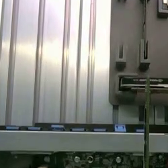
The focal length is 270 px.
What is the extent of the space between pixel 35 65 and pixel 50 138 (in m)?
0.211

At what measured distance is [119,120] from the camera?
396 mm

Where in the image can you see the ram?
(146, 137)

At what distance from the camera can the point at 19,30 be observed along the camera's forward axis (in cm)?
43.9

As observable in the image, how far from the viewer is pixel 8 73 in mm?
426

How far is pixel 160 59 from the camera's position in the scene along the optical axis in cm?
40.1

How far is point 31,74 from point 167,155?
0.770ft

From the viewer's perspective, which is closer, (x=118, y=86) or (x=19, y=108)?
(x=118, y=86)

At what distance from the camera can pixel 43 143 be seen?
23.3 centimetres

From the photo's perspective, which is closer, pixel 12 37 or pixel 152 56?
pixel 152 56

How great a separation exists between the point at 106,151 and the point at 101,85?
0.191 m

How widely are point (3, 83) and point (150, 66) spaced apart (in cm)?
22.3

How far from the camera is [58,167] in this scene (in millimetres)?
373

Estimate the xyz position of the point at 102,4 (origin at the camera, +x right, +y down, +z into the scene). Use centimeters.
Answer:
(3.1, -12.6, 43.6)

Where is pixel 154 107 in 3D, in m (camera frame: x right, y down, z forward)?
(0.108, 0.035, 0.395)

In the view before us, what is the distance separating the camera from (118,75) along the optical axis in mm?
367

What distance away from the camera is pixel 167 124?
0.389 meters
